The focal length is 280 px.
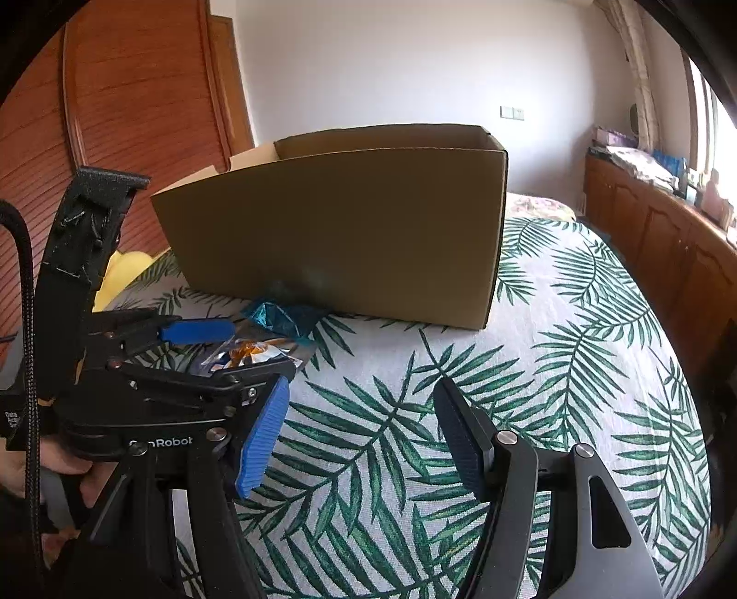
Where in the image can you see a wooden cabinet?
(664, 239)

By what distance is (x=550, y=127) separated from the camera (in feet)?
4.30

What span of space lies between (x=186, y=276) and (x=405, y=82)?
1.91 m

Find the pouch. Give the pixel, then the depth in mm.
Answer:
(251, 352), 178 mm

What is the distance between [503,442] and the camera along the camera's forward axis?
7.0 centimetres

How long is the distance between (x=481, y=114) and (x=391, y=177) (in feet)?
6.31

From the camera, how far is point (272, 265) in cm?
21.1

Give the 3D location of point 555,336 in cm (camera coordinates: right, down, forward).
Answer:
(14.2, 2.3, 17.1)

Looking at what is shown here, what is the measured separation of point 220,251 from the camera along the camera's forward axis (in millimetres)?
221

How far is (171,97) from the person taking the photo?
2.195ft

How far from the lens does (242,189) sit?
17.0 centimetres

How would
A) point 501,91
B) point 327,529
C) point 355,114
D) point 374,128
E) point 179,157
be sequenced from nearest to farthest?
point 327,529 < point 374,128 < point 179,157 < point 501,91 < point 355,114

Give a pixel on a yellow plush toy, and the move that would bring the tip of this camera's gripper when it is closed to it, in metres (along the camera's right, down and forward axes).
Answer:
[125, 272], offset (-0.609, -0.123, 0.410)

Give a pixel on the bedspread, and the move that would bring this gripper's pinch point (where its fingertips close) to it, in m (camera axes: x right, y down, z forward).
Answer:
[575,349], offset (0.151, -0.005, 0.029)

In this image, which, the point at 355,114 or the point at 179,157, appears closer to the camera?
the point at 179,157

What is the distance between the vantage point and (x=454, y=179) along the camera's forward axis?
0.13 m

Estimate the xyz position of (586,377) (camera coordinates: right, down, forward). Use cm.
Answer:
(14.9, 4.7, 13.9)

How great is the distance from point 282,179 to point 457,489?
19.6 cm

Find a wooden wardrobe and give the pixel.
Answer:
(129,102)

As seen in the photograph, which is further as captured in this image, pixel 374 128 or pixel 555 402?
pixel 374 128

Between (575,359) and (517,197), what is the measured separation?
118.9cm

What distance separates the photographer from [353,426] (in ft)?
0.48
